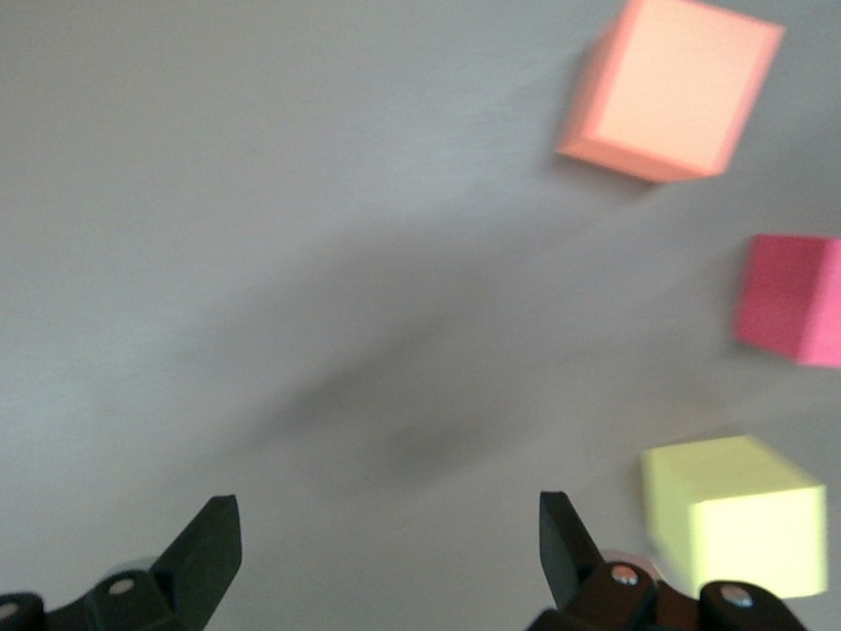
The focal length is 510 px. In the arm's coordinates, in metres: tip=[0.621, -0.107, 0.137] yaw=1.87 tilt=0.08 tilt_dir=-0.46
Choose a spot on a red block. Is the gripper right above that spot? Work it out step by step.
Red block: at (790, 300)
Spot straight below the gripper: (415, 375)
Gap right in the image ≈ 0.189 m
Gap up in the image ≈ 0.050 m
Image right, in the arm's axes = (cos(yaw), sin(yaw)) = (cos(1.87), sin(1.87)) = (-0.295, 0.956)
Image up, in the arm's axes = (-sin(yaw), cos(yaw)) = (-0.956, -0.295)
Move = gap right × image right + gap up × image up = 0.189 × (-0.295, 0.956) + 0.050 × (-0.956, -0.295) = (-0.104, 0.166) m
New position = tip + move = (0.621, -0.107) + (-0.104, 0.166) = (0.517, 0.059) m
Distance to move = √((-0.104)² + 0.166²) = 0.196 m
Lined up (within 0.02 m)? 0.196 ≥ 0.02, so no
